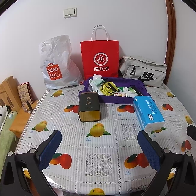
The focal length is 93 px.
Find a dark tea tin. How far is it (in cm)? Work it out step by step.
Pixel: (89, 106)
Endpoints: (78, 107), (99, 106)
Apparent span = √((99 - 78)² + (107 - 106)²) = 21 px
True span ≈ 7.6 cm
Distance from the camera = focal length · true span / apparent span = 93 · 7.6 / 21 = 33.7 cm
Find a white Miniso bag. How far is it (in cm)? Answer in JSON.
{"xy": [57, 64], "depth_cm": 43.0}
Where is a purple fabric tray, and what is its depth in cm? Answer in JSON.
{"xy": [116, 101], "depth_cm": 43.7}
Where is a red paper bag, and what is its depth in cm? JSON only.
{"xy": [100, 59], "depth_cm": 51.4}
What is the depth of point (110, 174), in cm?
21.0
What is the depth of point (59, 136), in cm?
9.9
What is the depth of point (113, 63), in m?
0.539
